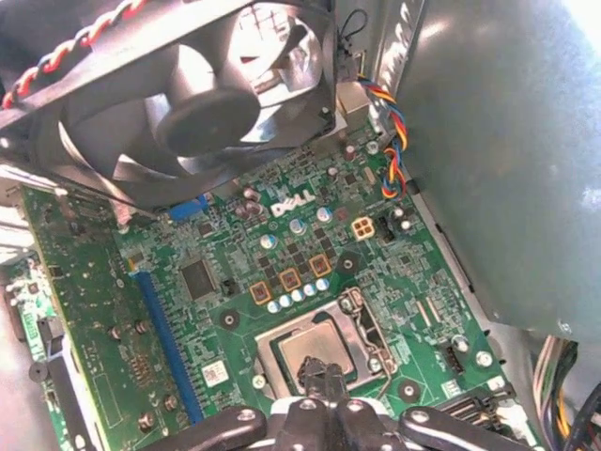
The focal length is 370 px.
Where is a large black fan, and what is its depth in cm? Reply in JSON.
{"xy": [189, 104], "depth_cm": 11.3}
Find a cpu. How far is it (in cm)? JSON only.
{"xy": [315, 349], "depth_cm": 20.5}
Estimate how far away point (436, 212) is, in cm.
21.8
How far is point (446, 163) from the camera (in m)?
0.174
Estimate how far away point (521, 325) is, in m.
0.175
